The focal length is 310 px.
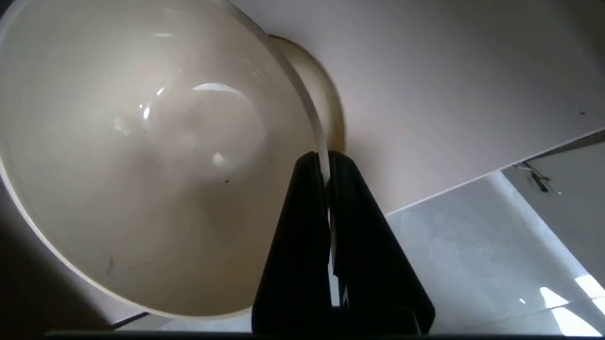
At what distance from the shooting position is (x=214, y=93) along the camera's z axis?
0.566ft

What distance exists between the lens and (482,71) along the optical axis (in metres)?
0.170

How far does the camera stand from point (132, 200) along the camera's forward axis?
17.5 centimetres

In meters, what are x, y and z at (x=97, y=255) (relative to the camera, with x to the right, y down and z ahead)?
(-0.104, 0.045, 0.158)

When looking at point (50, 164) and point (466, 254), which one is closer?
point (50, 164)

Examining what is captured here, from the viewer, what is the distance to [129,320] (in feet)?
0.879

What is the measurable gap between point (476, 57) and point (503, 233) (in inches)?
17.07

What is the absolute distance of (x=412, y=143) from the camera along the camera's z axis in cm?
18.3

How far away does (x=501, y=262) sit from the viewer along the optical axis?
498 millimetres

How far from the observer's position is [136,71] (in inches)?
6.44

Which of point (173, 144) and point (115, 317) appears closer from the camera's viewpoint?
point (173, 144)

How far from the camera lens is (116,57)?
0.155 meters

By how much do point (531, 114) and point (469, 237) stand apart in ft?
1.374

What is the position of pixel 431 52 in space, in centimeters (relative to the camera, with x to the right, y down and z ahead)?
(7.7, -6.9, 18.2)

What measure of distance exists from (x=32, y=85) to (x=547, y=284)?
64.2 centimetres

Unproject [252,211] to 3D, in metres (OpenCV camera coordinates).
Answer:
(-0.026, 0.023, 0.170)

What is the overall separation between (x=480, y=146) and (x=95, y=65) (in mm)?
204

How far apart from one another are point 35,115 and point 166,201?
0.243ft

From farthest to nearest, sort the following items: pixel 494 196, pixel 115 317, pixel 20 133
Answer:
1. pixel 494 196
2. pixel 115 317
3. pixel 20 133

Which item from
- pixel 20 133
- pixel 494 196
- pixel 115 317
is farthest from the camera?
pixel 494 196

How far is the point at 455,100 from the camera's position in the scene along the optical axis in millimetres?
175

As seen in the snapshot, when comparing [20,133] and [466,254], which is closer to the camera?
[20,133]

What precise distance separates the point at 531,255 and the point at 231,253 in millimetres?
520
